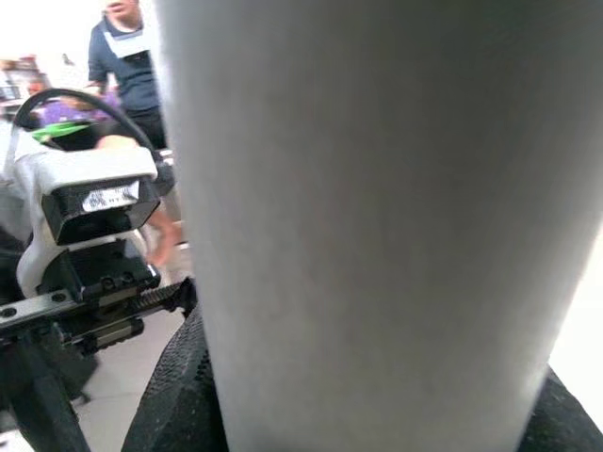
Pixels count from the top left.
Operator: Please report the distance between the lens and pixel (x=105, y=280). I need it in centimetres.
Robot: 17.9 centimetres.
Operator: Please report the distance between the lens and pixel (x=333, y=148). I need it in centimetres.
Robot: 4.5 centimetres.
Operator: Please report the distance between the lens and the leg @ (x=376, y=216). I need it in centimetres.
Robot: 4.7 centimetres.
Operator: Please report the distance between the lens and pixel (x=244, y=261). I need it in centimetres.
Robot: 5.4 centimetres.
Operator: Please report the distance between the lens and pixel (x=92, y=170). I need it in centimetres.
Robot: 15.2 centimetres.
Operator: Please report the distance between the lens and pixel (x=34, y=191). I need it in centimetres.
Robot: 16.2 centimetres.
